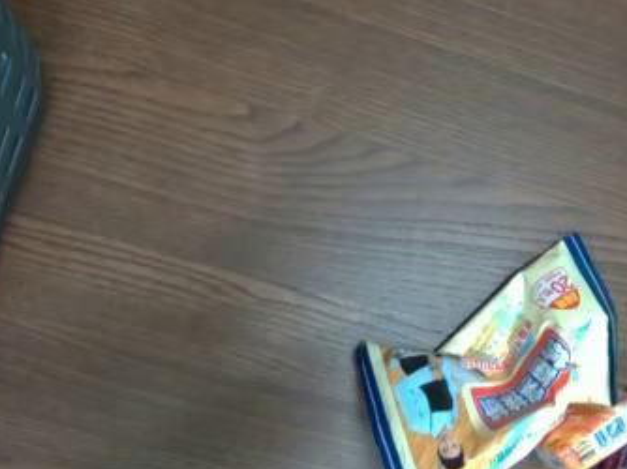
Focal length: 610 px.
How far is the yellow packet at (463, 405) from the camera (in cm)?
45.3
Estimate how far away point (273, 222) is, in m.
0.448
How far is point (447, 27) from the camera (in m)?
0.477
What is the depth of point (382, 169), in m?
0.464
